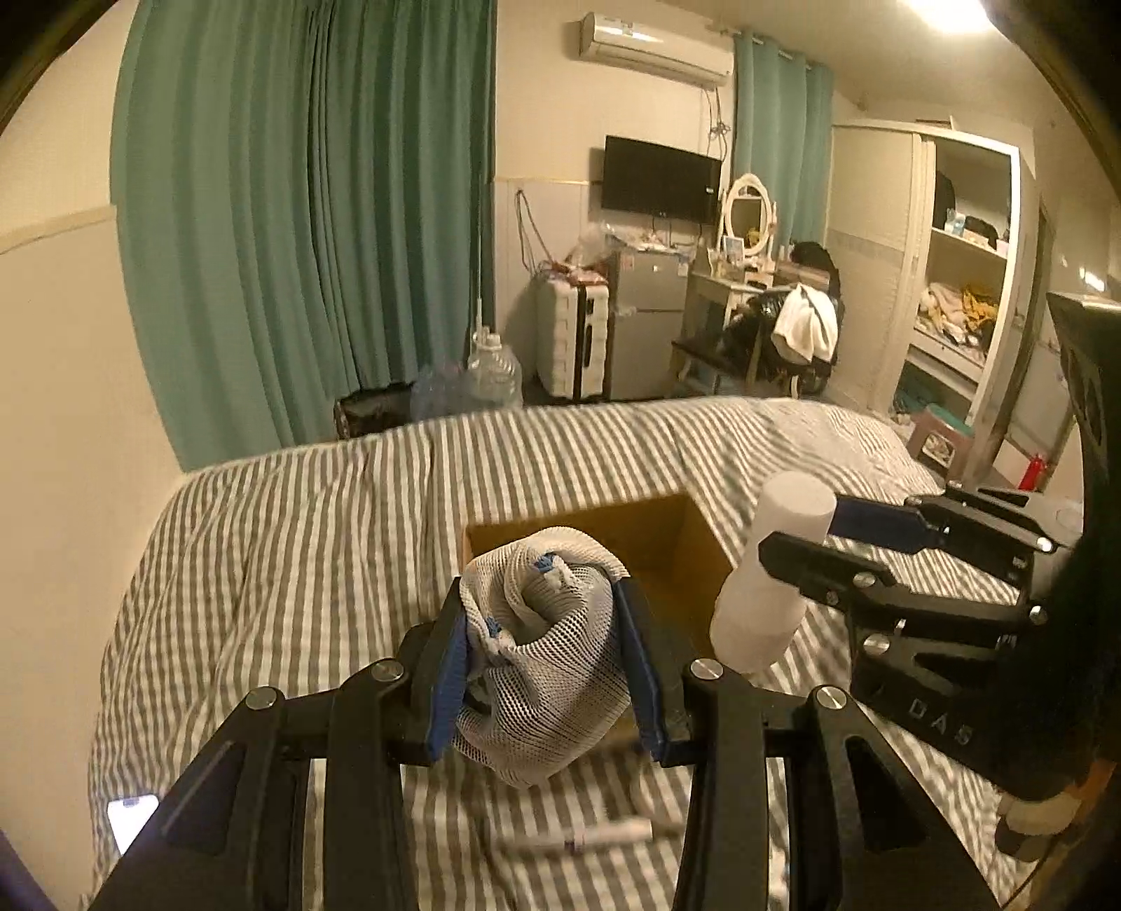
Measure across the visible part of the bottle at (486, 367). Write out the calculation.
Physical size: about 23.7 cm
Edges: (467, 368), (521, 367)
Size in pixels = sqrt((521 - 467)^2 + (368 - 367)^2) = 54 px
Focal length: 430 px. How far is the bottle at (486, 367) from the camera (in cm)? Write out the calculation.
Depth = focal length * physical size / size in pixels = 430 * 23.7 / 54 = 188.7 cm
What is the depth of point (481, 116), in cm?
155.5
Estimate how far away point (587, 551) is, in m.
0.122
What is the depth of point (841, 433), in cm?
72.5
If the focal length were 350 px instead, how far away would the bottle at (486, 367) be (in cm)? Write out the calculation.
Depth = focal length * physical size / size in pixels = 350 * 23.7 / 54 = 153.6 cm
